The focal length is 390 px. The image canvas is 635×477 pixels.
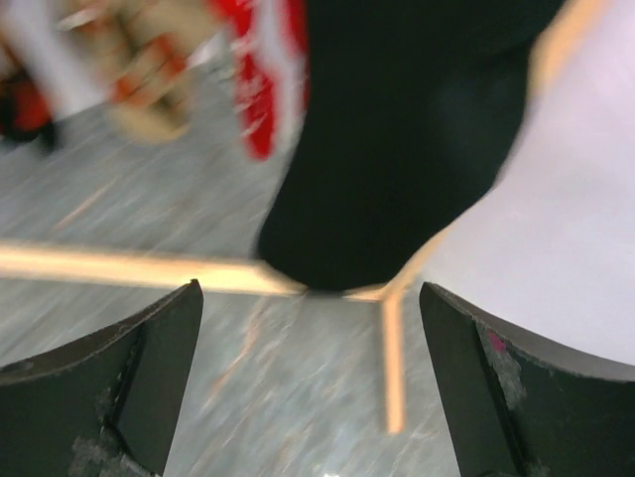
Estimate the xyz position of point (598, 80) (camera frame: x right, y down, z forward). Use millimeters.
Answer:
(173, -97, 234)

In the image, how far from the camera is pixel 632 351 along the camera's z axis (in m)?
0.311

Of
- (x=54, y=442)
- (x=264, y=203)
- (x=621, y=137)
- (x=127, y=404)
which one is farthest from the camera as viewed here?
(x=264, y=203)

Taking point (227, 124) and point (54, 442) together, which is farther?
point (227, 124)

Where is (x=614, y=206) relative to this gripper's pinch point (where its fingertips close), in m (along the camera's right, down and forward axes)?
(0.208, -0.043, 0.115)

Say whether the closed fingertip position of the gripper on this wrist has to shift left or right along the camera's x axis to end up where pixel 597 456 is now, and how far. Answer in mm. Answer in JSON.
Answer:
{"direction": "right", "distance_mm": 46}

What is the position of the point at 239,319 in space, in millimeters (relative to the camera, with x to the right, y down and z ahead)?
(-80, 84, 408)

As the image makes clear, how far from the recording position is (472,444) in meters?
0.103

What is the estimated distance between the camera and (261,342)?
397mm

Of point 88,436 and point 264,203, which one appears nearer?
point 88,436

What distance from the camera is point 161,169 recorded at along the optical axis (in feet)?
1.640

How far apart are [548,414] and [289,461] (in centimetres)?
33.0

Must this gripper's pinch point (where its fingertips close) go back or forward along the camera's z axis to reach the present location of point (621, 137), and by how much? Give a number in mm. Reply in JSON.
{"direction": "forward", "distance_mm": 91}

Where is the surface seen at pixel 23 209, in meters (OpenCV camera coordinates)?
(-0.348, -0.036, 0.457)

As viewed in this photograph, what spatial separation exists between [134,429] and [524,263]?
1.146 feet

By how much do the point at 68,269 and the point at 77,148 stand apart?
19.6 cm

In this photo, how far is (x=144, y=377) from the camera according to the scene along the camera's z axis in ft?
0.325

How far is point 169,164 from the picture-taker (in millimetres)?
505

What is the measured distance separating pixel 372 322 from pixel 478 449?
1.049ft

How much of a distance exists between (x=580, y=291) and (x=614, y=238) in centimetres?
6.3

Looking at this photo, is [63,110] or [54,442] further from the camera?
[63,110]

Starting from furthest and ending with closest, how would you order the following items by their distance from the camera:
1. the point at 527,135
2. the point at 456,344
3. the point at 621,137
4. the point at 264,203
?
the point at 264,203 > the point at 527,135 > the point at 621,137 > the point at 456,344

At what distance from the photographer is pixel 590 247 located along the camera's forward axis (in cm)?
29.3

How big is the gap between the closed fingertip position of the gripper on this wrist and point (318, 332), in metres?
0.269

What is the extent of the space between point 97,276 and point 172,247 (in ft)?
0.266

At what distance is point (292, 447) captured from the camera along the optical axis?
13.85 inches

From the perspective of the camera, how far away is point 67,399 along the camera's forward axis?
0.226ft
